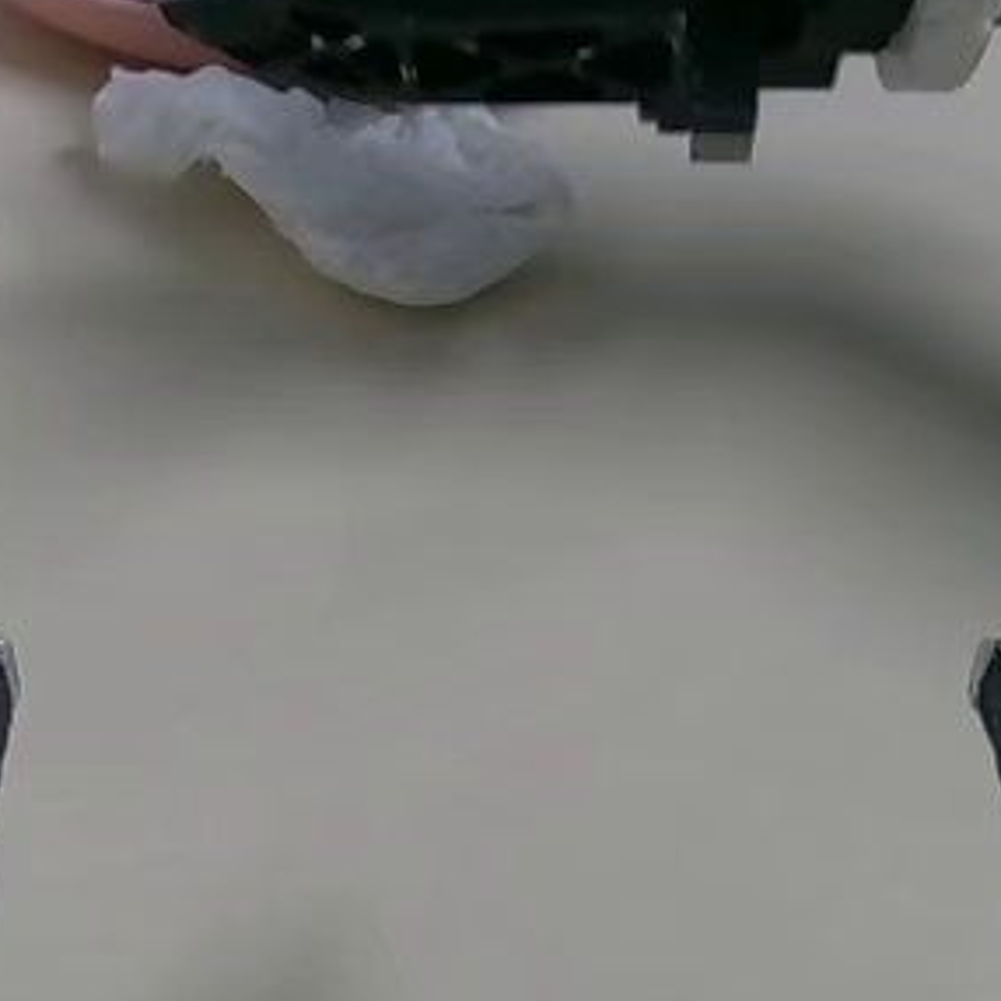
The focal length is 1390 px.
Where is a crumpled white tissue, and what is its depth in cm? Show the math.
Pixel: (351, 169)
Edge pixels: (95, 152), (562, 226)
Apparent size = √((562 − 95)² + (226 − 152)²) = 473 px
True size ≈ 10.3 cm
Depth = focal length × true size / apparent size = 1390 × 10.3 / 473 = 30.3 cm
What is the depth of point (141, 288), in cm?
27.8
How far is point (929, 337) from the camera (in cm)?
27.3
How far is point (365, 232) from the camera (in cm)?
27.2
